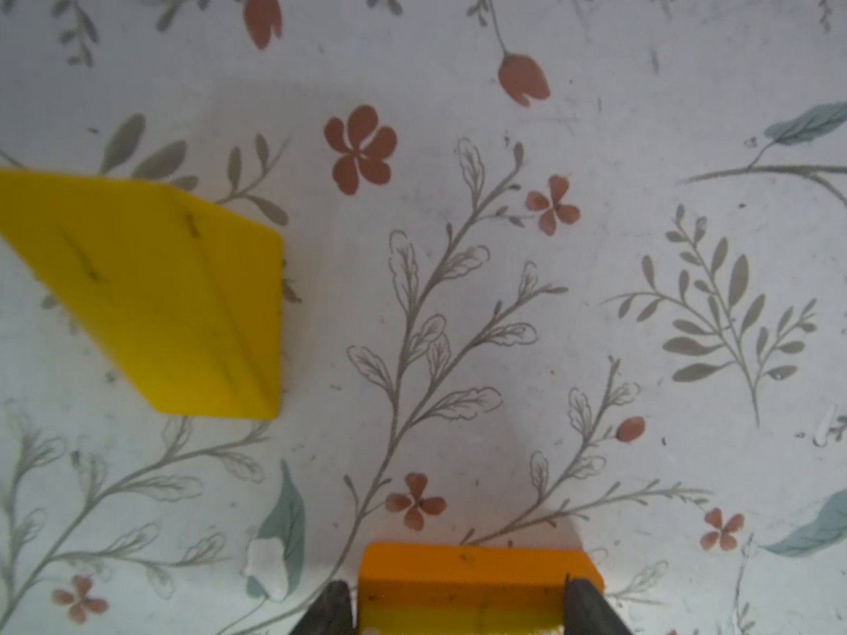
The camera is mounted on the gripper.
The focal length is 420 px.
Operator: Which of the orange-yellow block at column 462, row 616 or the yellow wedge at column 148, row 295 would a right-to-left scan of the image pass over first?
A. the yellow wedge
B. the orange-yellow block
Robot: B
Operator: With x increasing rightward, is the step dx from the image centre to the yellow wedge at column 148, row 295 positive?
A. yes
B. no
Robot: B
